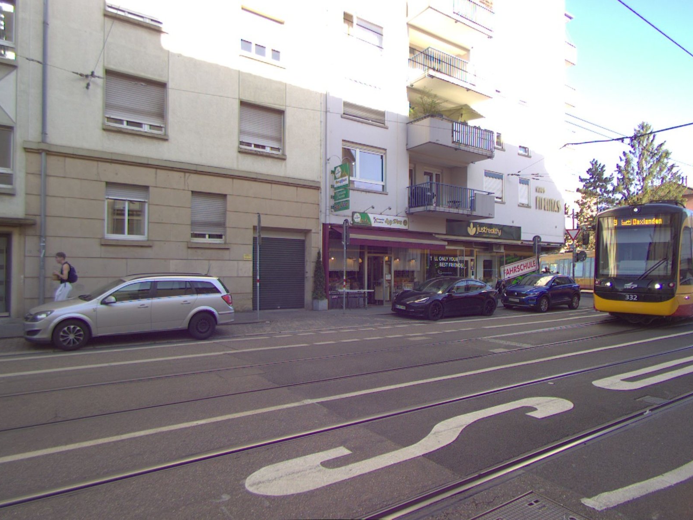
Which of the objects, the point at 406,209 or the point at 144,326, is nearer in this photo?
the point at 144,326

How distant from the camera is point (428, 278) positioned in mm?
18544

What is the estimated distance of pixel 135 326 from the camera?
30.7 ft

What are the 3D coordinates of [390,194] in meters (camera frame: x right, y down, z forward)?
(1.92, -2.78, 18.83)

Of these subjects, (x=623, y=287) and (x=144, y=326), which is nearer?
(x=144, y=326)

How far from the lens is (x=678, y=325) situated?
11.6 meters

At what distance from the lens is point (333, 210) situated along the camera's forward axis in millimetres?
17051

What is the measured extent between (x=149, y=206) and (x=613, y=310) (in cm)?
1570

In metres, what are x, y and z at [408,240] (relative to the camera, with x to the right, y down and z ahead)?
(2.62, -0.79, 18.23)

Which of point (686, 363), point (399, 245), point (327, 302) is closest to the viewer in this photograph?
point (686, 363)

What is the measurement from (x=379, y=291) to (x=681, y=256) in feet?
35.9

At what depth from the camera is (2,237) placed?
1150 centimetres

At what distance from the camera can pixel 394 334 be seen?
32.7 feet

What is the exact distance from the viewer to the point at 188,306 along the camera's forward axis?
10.0m

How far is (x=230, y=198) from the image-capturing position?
14611 mm

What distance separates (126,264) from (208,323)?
4.33 meters

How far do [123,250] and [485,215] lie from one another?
15685mm

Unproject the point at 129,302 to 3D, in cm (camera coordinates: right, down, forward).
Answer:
(-477, 90, 927)

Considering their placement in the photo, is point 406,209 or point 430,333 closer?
point 430,333

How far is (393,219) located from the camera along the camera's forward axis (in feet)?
61.4

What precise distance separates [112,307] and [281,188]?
7988 mm

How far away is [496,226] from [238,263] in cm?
1435

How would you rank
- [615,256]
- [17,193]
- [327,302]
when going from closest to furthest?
[17,193] < [615,256] < [327,302]
